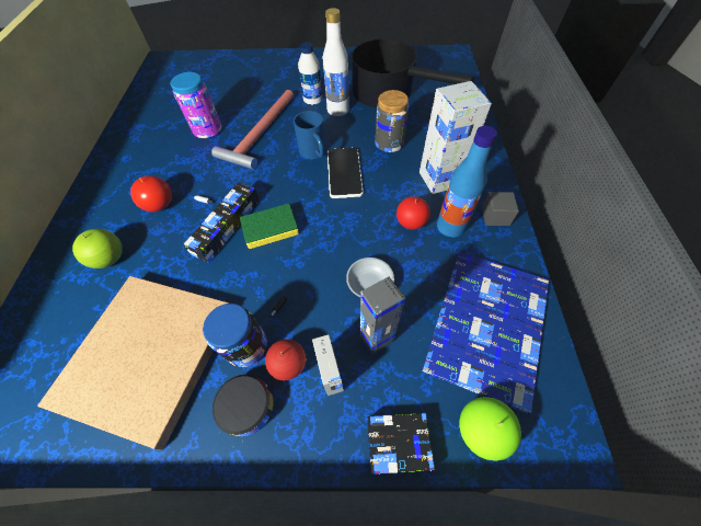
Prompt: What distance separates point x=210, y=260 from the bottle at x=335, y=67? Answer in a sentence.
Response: It comes to 20.9in.

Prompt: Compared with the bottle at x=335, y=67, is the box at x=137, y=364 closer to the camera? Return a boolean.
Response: True

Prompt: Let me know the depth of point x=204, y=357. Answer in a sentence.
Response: It's 22.0in away.

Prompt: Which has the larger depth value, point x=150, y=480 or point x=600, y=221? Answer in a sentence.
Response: My answer is point x=600, y=221.

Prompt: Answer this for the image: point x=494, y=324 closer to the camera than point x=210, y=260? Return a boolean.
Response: True

